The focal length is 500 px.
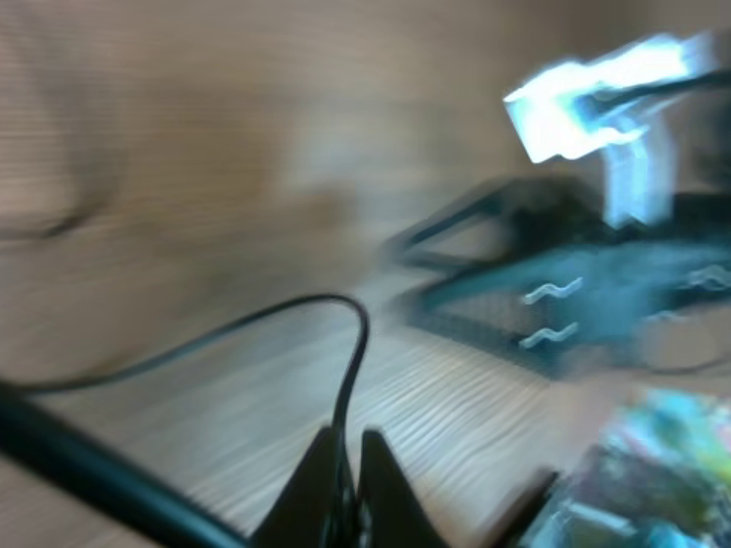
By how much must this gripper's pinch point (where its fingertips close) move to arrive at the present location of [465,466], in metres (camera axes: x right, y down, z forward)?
(0.089, 0.134, 0.335)

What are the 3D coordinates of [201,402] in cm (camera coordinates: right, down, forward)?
(-7.9, 6.2, 23.6)

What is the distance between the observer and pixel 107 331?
0.658 feet

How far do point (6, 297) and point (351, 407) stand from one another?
0.20 meters

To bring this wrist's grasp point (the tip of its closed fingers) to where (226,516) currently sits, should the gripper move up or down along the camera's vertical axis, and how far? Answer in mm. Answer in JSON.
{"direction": "down", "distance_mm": 91}

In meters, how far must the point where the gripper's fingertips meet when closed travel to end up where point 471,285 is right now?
0.13

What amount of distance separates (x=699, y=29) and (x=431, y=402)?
2.266 feet

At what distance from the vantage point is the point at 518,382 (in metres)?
0.50

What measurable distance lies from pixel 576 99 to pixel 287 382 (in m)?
0.20

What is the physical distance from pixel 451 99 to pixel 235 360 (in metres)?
0.25

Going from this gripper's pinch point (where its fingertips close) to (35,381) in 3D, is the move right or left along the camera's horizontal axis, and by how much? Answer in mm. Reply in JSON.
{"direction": "left", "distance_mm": 122}

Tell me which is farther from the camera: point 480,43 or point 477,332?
point 480,43

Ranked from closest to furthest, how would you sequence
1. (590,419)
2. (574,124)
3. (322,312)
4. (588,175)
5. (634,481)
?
(574,124)
(322,312)
(588,175)
(590,419)
(634,481)

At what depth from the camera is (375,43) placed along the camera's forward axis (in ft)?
1.00

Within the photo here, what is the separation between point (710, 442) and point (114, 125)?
8.699ft

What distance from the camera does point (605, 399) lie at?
2.380 ft

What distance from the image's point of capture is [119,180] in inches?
7.87

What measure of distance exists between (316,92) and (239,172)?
0.07 meters

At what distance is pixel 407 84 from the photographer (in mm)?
333

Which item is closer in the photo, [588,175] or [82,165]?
[82,165]

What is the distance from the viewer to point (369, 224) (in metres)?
0.32

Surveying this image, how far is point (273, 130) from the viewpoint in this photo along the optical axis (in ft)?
0.83

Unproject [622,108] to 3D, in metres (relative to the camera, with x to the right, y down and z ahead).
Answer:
(0.105, -0.068, 0.204)

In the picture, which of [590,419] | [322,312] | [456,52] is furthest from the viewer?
[590,419]

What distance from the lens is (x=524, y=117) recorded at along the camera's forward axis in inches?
18.19

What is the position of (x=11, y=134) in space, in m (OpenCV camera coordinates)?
(-0.126, -0.049, 0.171)

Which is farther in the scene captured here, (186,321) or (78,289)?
(186,321)
